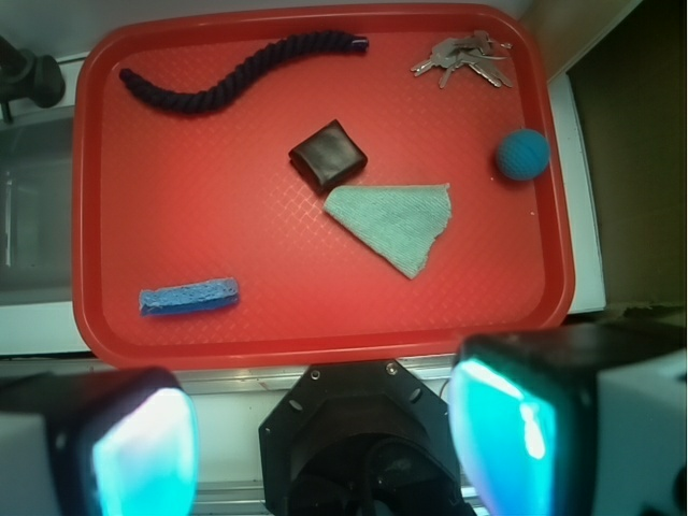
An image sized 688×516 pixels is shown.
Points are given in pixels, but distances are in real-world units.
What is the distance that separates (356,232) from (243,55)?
190 millimetres

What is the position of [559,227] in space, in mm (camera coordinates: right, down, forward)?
(194, -30, 287)

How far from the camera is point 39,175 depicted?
31.1 cm

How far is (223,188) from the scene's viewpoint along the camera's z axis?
0.987 feet

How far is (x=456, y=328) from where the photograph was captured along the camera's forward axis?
0.292 metres

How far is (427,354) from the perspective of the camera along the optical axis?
27.9cm

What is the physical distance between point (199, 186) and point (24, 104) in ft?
0.684

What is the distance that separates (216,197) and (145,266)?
8.3 centimetres

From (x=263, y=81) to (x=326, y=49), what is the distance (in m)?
0.062

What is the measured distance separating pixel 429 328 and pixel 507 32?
0.273m

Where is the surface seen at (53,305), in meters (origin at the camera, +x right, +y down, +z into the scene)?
(-0.245, 0.038, 0.301)

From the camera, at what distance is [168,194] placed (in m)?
0.300

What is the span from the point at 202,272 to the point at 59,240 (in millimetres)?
141

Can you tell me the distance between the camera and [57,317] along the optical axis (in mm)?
300

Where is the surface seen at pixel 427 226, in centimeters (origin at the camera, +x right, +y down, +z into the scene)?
(8.4, -3.1, 29.6)

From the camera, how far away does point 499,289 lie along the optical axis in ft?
0.972

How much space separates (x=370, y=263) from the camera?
29.7 centimetres

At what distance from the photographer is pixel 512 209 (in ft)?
0.991
